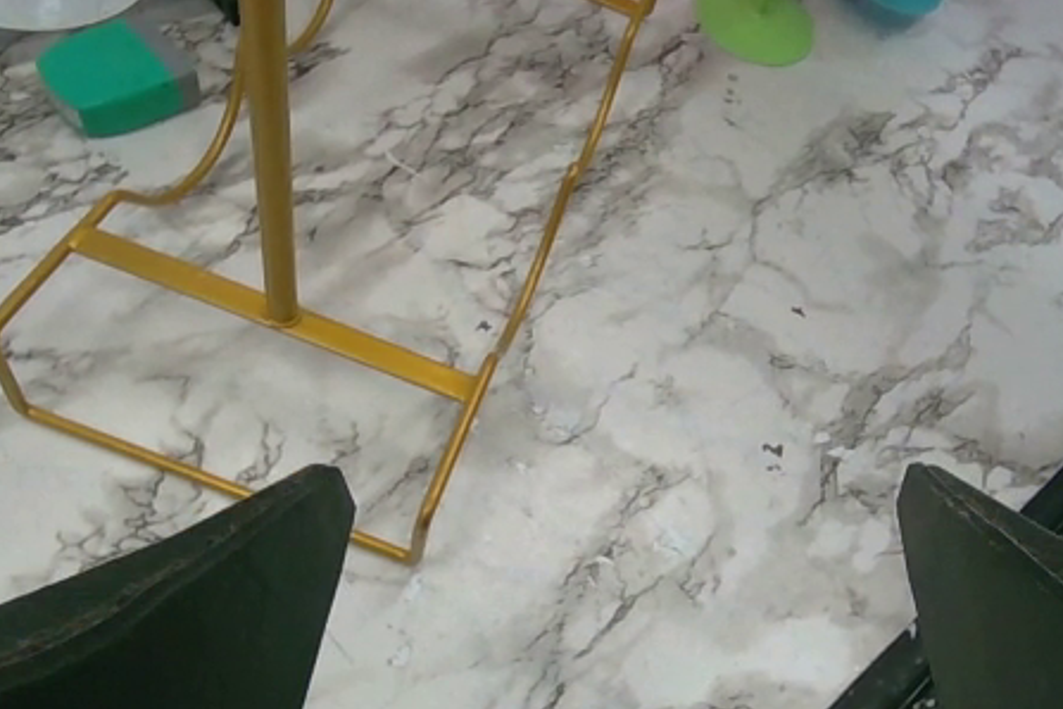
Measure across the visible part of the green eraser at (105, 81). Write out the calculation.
True size: about 5.5 cm
Endpoints: (56, 99), (186, 52)
Size in pixels = sqrt((186 - 56)^2 + (99 - 52)^2) = 138 px
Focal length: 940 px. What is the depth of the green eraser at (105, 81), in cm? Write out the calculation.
Distance = focal length * true size / size in pixels = 940 * 5.5 / 138 = 37.5 cm
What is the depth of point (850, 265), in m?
0.484
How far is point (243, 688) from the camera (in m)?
0.112
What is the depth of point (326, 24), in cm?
46.3
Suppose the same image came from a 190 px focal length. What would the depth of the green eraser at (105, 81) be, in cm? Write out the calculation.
Distance = focal length * true size / size in pixels = 190 * 5.5 / 138 = 7.6 cm
